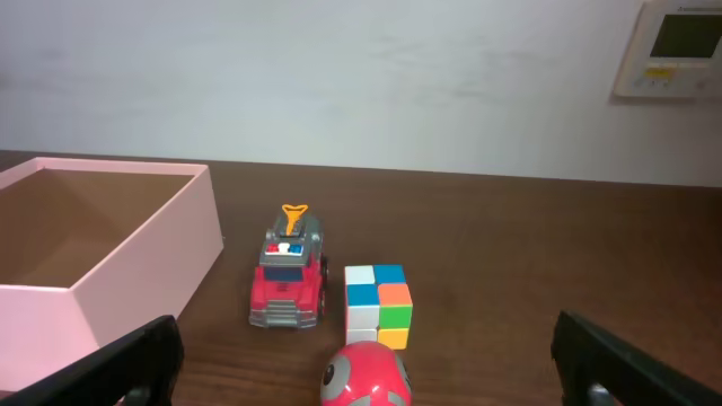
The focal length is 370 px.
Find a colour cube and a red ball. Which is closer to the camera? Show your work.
Colour cube: pixel (378, 303), depth: about 27.8 cm
Red ball: pixel (366, 378), depth: about 21.8 cm
Comparison: 21.8 < 27.8
Closer: red ball
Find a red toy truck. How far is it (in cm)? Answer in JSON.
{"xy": [291, 281], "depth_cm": 30.4}
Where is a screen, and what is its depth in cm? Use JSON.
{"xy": [675, 47], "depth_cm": 49.1}
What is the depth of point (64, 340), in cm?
22.5
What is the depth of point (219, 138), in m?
0.632
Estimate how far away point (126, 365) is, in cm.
7.5
